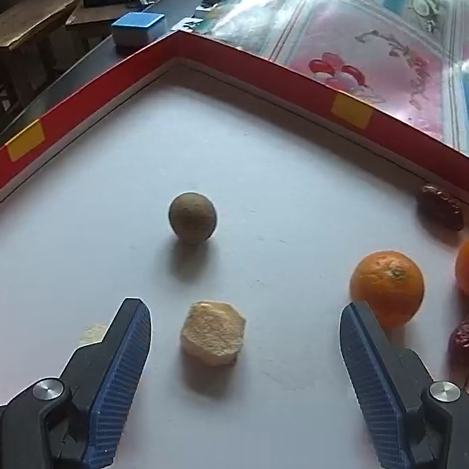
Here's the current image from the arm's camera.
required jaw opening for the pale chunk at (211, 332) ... 2.5 centimetres.
